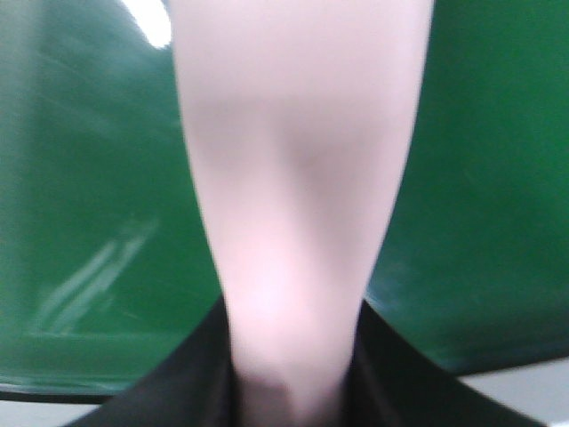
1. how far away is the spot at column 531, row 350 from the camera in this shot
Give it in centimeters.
21.8
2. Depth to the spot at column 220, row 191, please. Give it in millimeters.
86
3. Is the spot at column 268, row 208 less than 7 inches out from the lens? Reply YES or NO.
YES
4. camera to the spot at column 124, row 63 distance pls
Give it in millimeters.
171
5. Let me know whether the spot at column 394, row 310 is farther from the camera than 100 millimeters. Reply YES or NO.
YES
